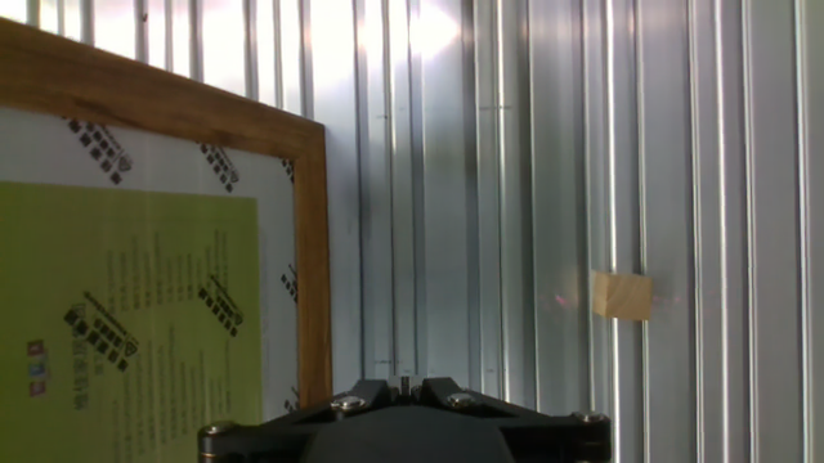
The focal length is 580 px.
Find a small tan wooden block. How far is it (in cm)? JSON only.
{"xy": [622, 291], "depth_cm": 40.0}
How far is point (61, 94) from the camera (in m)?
0.229
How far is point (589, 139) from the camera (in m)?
0.427
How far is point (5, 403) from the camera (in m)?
0.207
